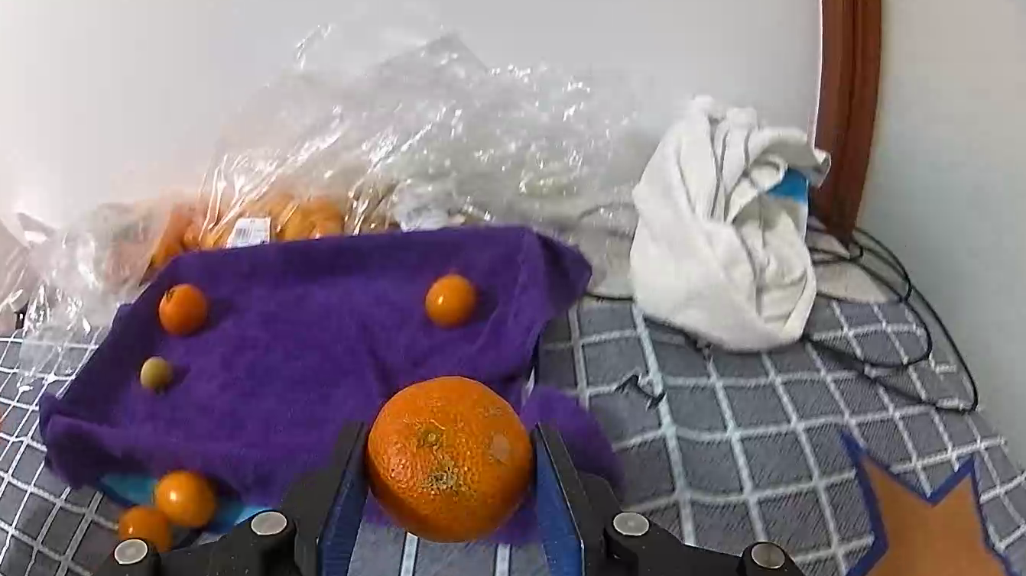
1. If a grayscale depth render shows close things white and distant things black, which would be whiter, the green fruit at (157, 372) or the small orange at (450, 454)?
The small orange.
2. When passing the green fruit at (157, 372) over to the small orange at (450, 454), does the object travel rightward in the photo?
Yes.
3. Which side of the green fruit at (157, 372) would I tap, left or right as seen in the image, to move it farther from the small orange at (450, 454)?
Right.
